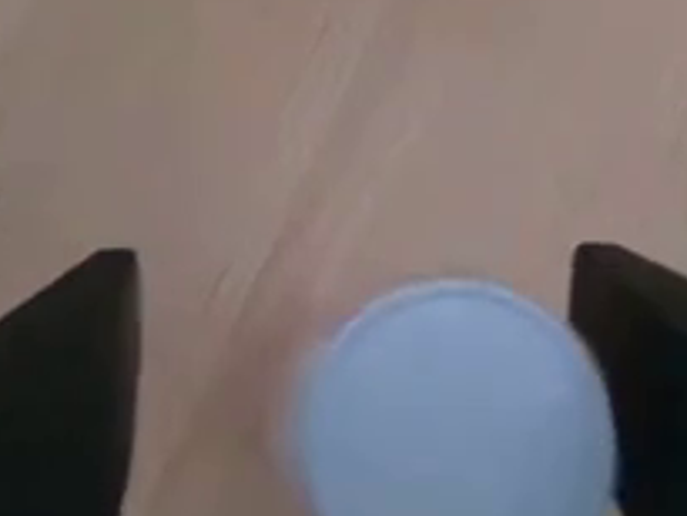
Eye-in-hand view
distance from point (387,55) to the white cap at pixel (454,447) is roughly 3 inches
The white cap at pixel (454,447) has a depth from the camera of 4 inches.
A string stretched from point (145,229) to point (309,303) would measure 1 inch.
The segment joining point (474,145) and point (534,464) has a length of 3 inches.
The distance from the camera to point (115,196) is 6 inches.
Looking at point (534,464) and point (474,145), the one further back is point (474,145).
